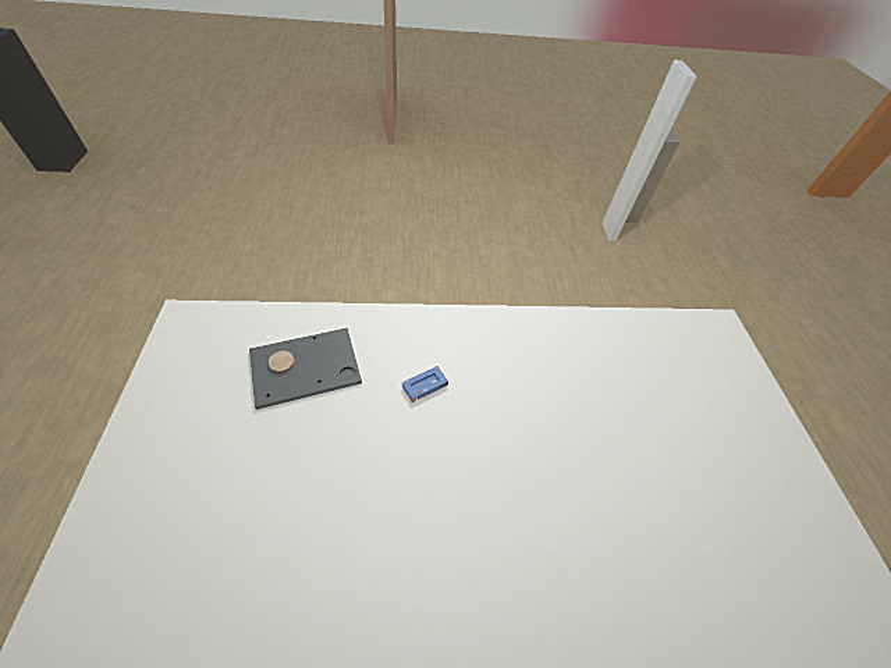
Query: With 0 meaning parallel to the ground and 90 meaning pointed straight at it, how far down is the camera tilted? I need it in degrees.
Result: 52°
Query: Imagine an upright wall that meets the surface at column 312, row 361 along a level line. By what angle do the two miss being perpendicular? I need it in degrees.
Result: 0°
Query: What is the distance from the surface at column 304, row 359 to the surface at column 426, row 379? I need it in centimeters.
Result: 21 cm
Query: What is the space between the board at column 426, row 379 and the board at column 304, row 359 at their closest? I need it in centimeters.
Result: 7 cm
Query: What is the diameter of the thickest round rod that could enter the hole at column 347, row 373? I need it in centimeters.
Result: 3 cm
